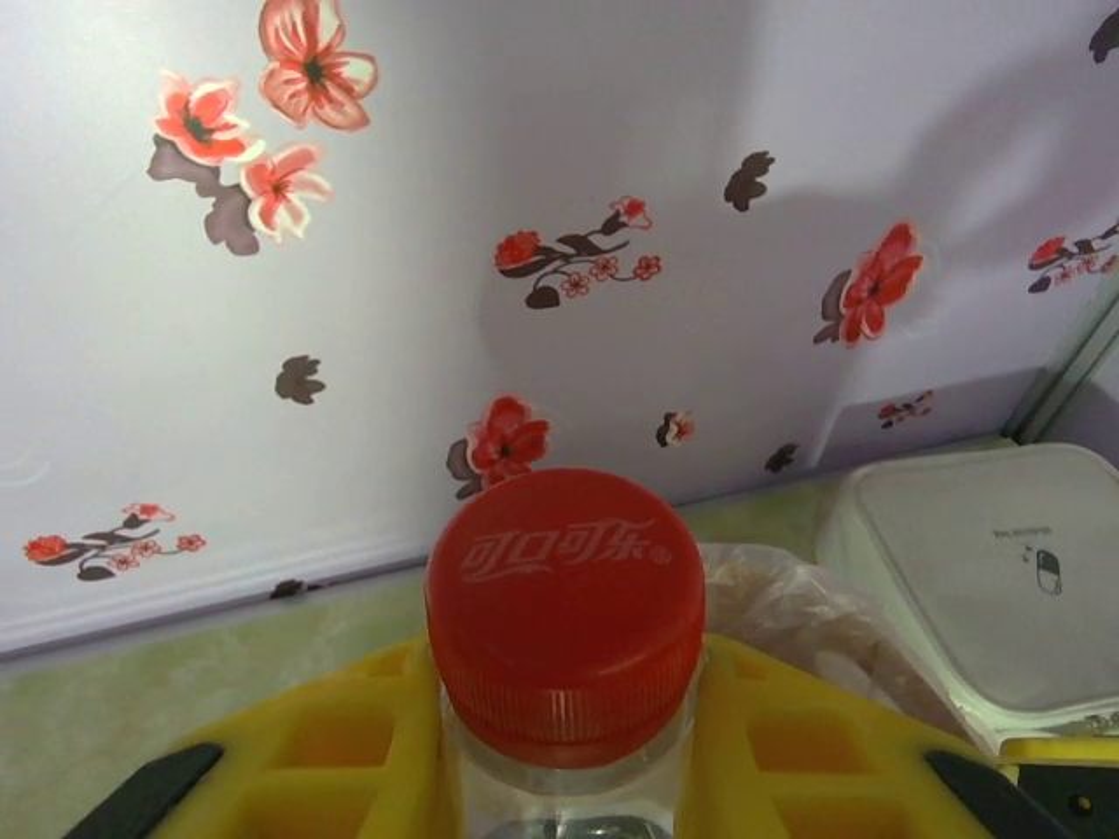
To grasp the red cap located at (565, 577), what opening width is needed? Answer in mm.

29 mm

